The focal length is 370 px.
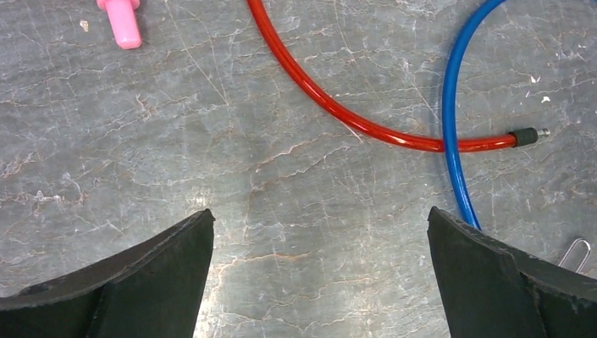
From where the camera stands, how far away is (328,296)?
336mm

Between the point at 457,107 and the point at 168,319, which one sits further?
the point at 457,107

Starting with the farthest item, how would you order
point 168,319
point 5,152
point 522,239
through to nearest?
point 522,239, point 5,152, point 168,319

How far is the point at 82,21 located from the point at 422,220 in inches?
13.89

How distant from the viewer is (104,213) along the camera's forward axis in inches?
12.66

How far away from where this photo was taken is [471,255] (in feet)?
0.34

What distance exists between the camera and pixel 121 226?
1.057 feet

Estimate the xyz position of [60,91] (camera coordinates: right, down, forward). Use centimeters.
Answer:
(-19.9, -6.5, 32.4)

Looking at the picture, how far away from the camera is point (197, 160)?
1.087 feet

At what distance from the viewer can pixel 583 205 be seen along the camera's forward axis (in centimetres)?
36.9

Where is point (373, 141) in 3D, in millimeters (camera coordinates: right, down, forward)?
(72, -27, 348)

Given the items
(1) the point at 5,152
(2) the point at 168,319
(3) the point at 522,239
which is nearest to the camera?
(2) the point at 168,319

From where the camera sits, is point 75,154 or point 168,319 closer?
point 168,319

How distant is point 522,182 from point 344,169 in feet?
0.62

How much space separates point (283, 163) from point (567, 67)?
1.070 ft

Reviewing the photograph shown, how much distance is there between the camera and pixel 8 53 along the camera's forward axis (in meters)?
0.32

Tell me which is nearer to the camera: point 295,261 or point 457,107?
point 295,261

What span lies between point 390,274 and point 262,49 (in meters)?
0.24

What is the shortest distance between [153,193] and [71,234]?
7.3cm

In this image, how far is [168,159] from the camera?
329 millimetres

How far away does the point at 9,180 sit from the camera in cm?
31.6

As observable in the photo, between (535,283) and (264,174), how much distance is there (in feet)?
0.90

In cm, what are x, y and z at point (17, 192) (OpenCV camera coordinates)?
(-22.9, 2.0, 31.6)
